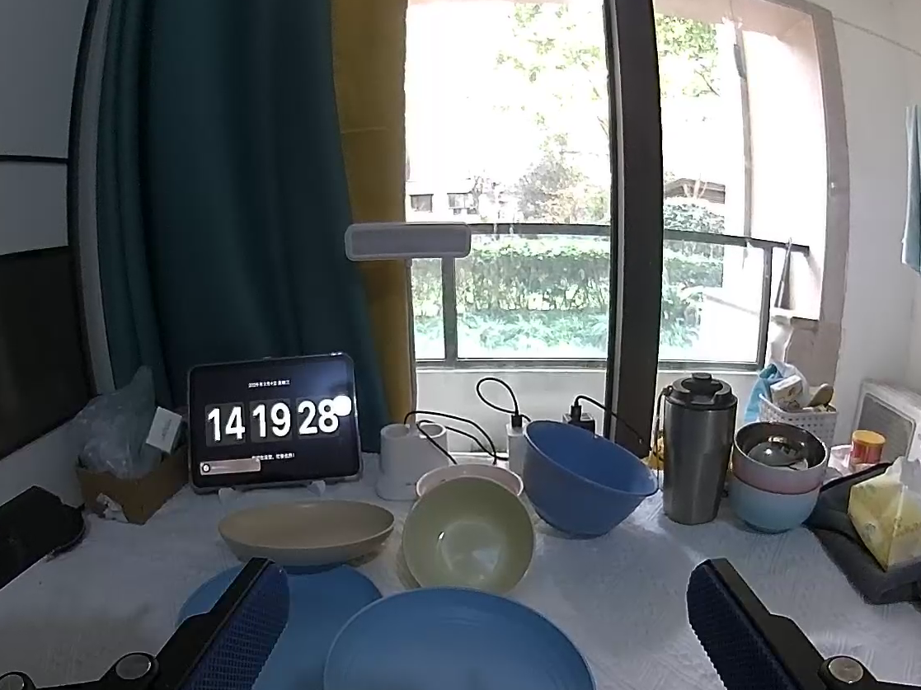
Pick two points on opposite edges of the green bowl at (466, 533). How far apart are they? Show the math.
True span: about 12.0 cm
Opposite edges: (404, 524), (535, 537)
Span in the image = sqrt((535 - 404)^2 + (537 - 524)^2) = 132 px
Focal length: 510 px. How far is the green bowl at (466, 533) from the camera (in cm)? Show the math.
Distance = focal length * true span / span in the image = 510 * 12.0 / 132 = 46.4 cm
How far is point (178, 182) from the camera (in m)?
0.581
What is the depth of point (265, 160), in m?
0.606
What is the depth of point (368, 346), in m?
0.693
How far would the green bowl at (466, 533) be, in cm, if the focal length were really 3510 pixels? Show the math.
Distance = focal length * true span / span in the image = 3510 * 12.0 / 132 = 319.1 cm
